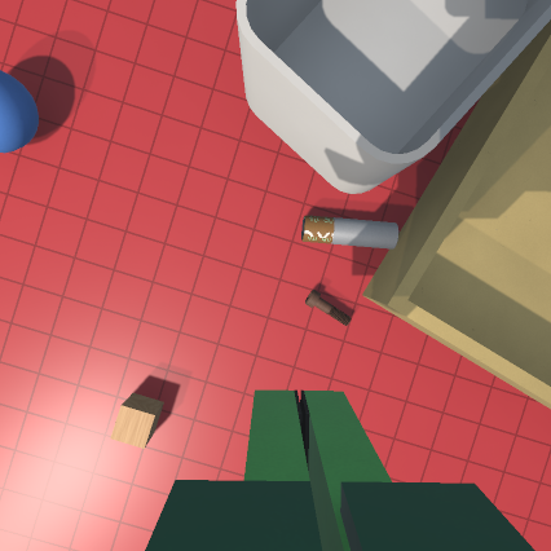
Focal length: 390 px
(1) what is distance of the bin at (405, 18) to the camera
Solution: 0.208 m
(2) what is distance of the battery at (349, 232) to the camera
Solution: 0.202 m
(3) what is distance of the block at (137, 421) to the camera
Solution: 0.200 m
(4) what is distance of the surface at (146, 102) to the camera
Solution: 0.209 m
(5) what is distance of the bolt at (326, 307) to the camera
Solution: 0.210 m
(6) what is distance of the surface at (423, 352) to the camera
Solution: 0.221 m
(7) Need depth of the surface at (313, 21) from the camera.
Solution: 0.206 m
(8) Does the surface at (361, 151) lie farther from the camera than the surface at (48, 507)? Write 1 for yes and 0 for no.
Solution: 0
